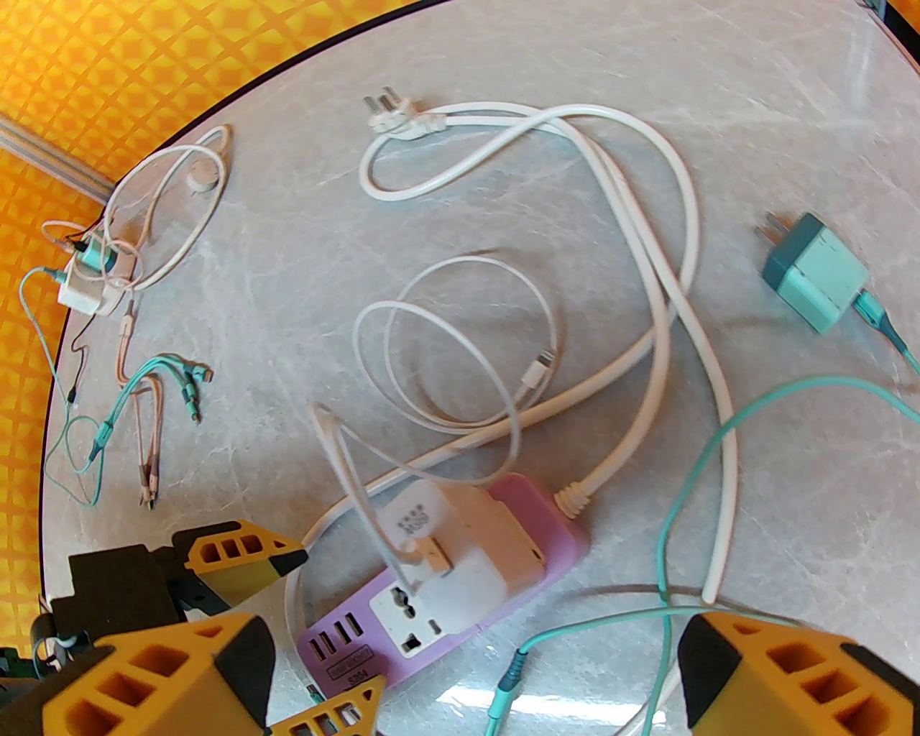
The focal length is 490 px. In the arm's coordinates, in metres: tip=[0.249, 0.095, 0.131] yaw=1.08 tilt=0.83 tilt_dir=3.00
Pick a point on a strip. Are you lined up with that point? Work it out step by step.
Strip: at (535, 518)
Going straight down, the gripper lands at: (571, 576)
Error right in the picture ≈ -0.010 m
Error up in the picture ≈ 0.027 m
Picture right, in the arm's axes = (cos(yaw), sin(yaw)) = (cos(1.08), sin(1.08)) = (0.471, 0.882)
Picture up, in the arm's axes = (-sin(yaw), cos(yaw)) = (-0.882, 0.471)
Move = error right · picture right + error up · picture up = -0.010 · (0.471, 0.882) + 0.027 · (-0.882, 0.471) = (-0.029, 0.004) m
Target = tip + move = (0.249, 0.095) + (-0.029, 0.004) = (0.220, 0.099) m
Distance to move = √((-0.029)² + 0.004²) = 0.029 m
Lined up (within 0.02 m)? 0.029 ≥ 0.02, so no
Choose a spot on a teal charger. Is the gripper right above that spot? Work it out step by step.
Teal charger: at (816, 274)
Going straight down, the gripper lands at: (571, 576)
Error right in the picture ≈ 0.128 m
Error up in the picture ≈ 0.118 m
Picture right, in the arm's axes = (cos(yaw), sin(yaw)) = (cos(1.08), sin(1.08)) = (0.471, 0.882)
Picture up, in the arm's axes = (-sin(yaw), cos(yaw)) = (-0.882, 0.471)
Move = error right · picture right + error up · picture up = 0.128 · (0.471, 0.882) + 0.118 · (-0.882, 0.471) = (-0.044, 0.168) m
Target = tip + move = (0.249, 0.095) + (-0.044, 0.168) = (0.205, 0.263) m
Distance to move = √((-0.044)² + 0.168²) = 0.174 m
Lined up (within 0.02 m)? 0.174 ≥ 0.02, so no
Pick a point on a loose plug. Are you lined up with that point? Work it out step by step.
Loose plug: at (392, 116)
Going straight down, the gripper lands at: (571, 576)
Error right in the picture ≈ -0.091 m
Error up in the picture ≈ 0.286 m
Picture right, in the arm's axes = (cos(yaw), sin(yaw)) = (cos(1.08), sin(1.08)) = (0.471, 0.882)
Picture up, in the arm's axes = (-sin(yaw), cos(yaw)) = (-0.882, 0.471)
Move = error right · picture right + error up · picture up = -0.091 · (0.471, 0.882) + 0.286 · (-0.882, 0.471) = (-0.295, 0.054) m
Target = tip + move = (0.249, 0.095) + (-0.295, 0.054) = (-0.046, 0.149) m
Distance to move = √((-0.295)² + 0.054²) = 0.300 m
Lined up (within 0.02 m)? 0.300 ≥ 0.02, so no
